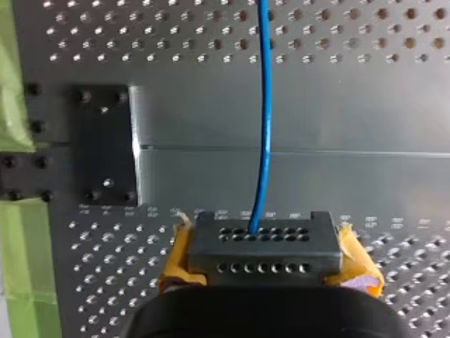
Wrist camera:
11 centimetres wide hole, the black bracket @ x=101, y=130 pass or not
Answer in JSON.
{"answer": true}
Along whichever side is longest, how long is the black bracket @ x=101, y=130 in cm? Answer in JSON.
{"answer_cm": 10}
How much distance separates the camera from the black bracket @ x=101, y=130 in cm? Answer in JSON.
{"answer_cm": 34}
